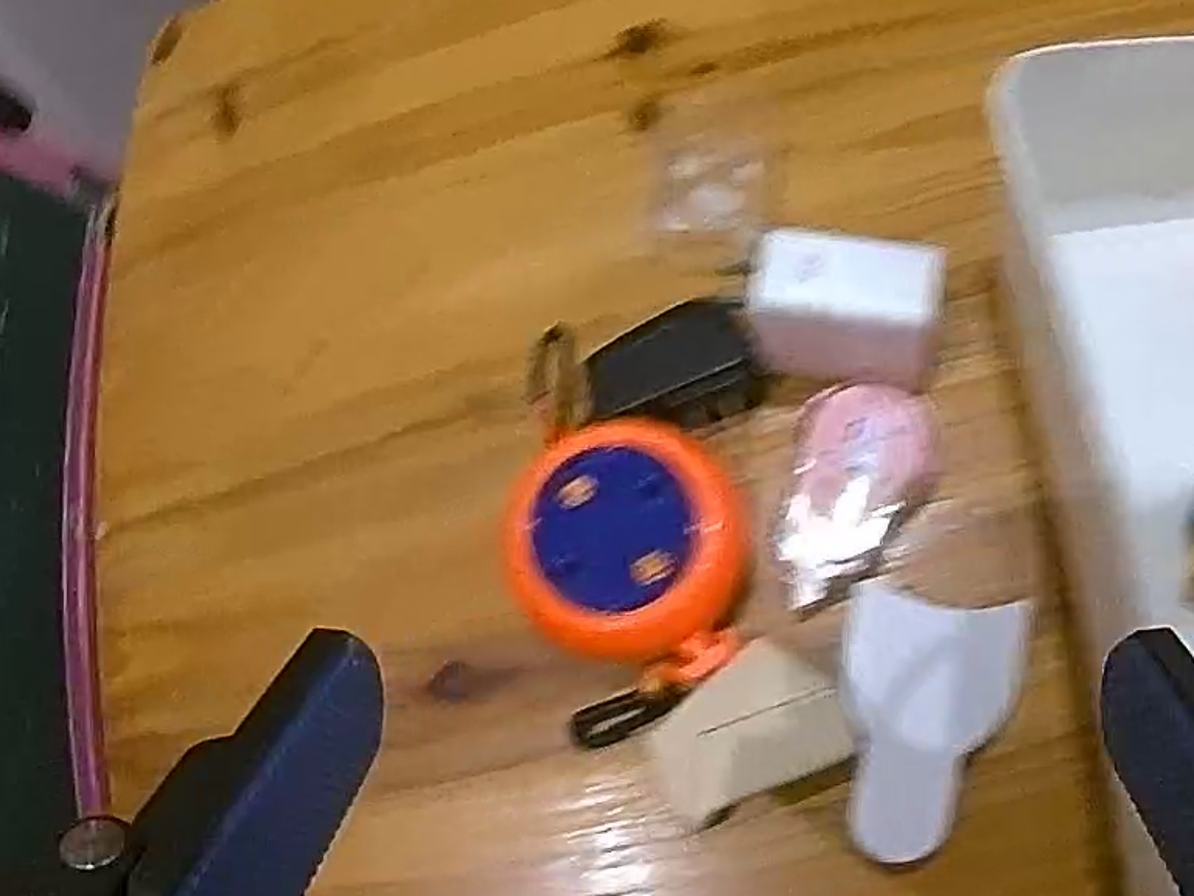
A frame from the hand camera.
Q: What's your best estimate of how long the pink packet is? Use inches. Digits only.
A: 3
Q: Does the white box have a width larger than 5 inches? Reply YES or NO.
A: NO
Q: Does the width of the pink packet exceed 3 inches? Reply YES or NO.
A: NO
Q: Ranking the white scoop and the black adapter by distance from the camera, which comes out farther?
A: black adapter
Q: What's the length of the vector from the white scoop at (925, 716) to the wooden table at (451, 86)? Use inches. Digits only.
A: 13
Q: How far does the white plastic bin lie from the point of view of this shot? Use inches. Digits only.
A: 10
